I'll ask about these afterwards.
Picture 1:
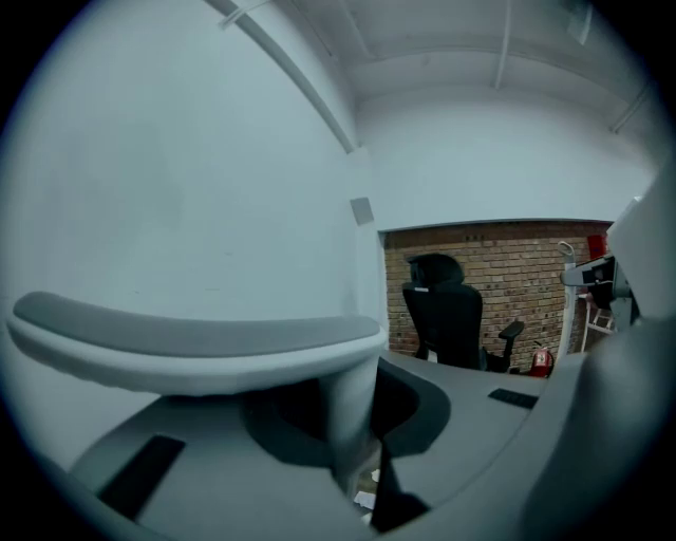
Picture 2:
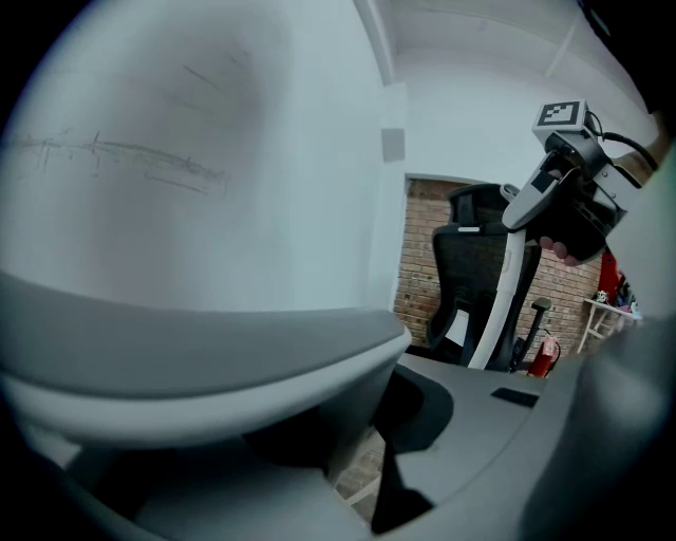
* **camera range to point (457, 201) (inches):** 21.9
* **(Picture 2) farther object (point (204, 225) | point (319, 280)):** point (319, 280)
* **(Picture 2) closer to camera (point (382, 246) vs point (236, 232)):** point (236, 232)
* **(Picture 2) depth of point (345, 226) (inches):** 21.9
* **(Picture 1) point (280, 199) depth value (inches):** 21.0
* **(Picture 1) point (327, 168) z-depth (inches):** 34.8
